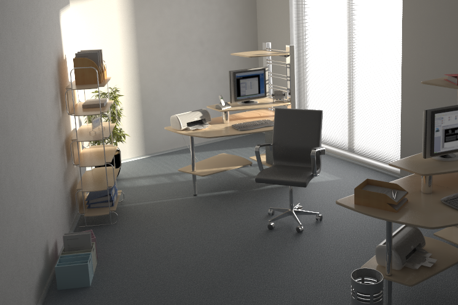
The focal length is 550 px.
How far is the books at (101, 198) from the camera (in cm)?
559.6
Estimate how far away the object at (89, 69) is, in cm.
529.4
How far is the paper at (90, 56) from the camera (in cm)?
543.0
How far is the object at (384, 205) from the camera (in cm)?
381.4
